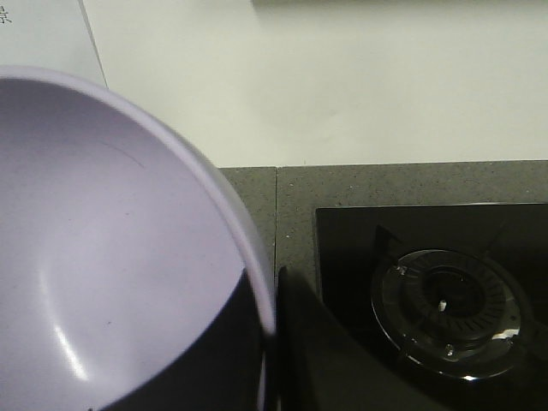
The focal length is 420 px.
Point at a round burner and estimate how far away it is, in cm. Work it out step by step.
Pixel: (446, 306)
Edges: (375, 314), (520, 314)
Apparent size = 520 − 375 = 145 px
Physical size ≈ 15.3 cm
Depth = focal length × physical size / apparent size = 420 × 15.3 / 145 = 44.3 cm
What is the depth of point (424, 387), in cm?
42.6
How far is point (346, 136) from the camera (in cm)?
66.8
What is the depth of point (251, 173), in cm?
69.4
